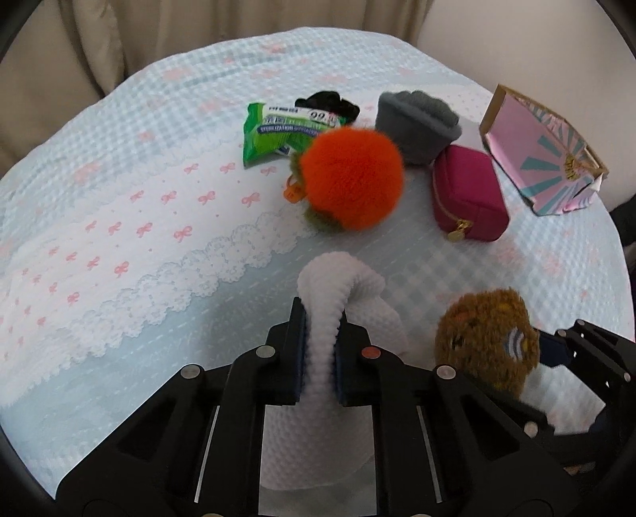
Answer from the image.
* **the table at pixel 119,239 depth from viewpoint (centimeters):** 15.7
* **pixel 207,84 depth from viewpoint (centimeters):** 31.1
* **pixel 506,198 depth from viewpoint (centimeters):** 23.4
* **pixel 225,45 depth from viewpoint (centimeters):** 33.3
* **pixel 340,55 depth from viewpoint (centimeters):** 40.7
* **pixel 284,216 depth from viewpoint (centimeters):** 18.6
